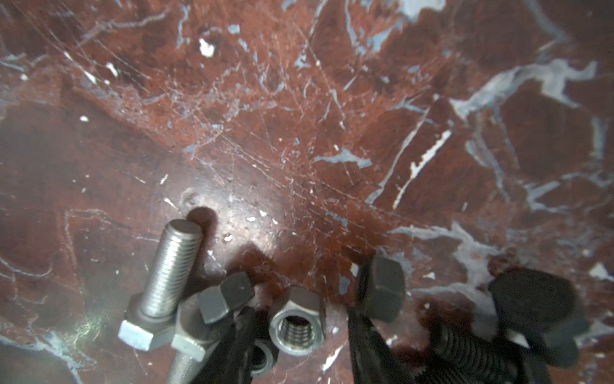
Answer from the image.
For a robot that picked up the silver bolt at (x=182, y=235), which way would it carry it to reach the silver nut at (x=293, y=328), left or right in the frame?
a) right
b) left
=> a
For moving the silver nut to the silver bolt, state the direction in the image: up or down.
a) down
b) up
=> b
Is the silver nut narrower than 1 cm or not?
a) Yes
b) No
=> b
